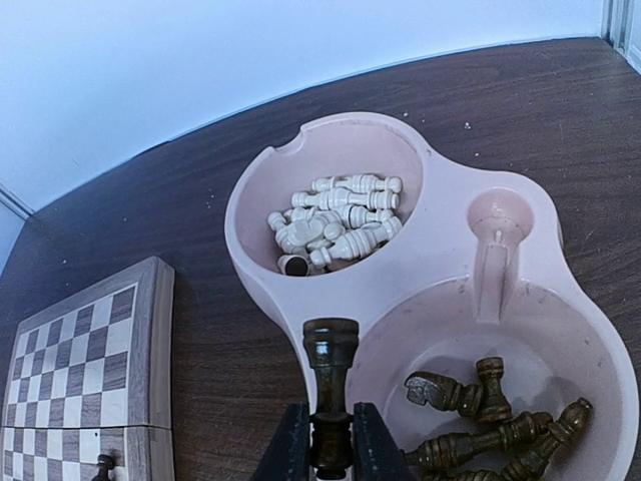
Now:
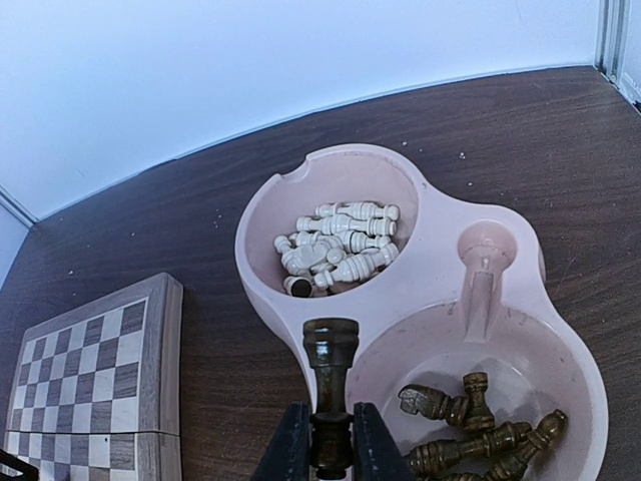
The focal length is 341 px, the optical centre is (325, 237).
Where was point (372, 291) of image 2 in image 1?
[373, 268]
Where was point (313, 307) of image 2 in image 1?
[309, 286]
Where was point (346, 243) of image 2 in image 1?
[344, 217]
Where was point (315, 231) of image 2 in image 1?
[312, 207]
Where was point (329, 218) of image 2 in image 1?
[326, 193]
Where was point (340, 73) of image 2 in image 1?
[336, 46]
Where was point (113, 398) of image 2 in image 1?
[103, 390]
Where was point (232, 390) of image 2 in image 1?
[226, 379]
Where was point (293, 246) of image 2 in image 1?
[288, 222]
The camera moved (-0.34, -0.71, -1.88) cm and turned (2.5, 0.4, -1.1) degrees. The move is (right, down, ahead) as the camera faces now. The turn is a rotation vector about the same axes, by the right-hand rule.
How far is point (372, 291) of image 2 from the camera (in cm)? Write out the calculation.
In image 1: (373, 268)
Lens distortion: small
With the camera's turn undone = (373, 268) rotated by (-2.5, -0.4, 1.1) degrees = (370, 284)
Parallax in y = 284 - 291 = -7 px, too small to triangulate
Estimated depth ≈ 17.8 cm
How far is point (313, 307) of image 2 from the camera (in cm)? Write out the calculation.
In image 1: (309, 286)
Lens distortion: small
With the camera's turn undone = (309, 286) rotated by (-2.5, -0.4, 1.1) degrees = (305, 301)
Parallax in x = 305 - 313 = -8 px, too small to triangulate
Estimated depth ≈ 18.4 cm
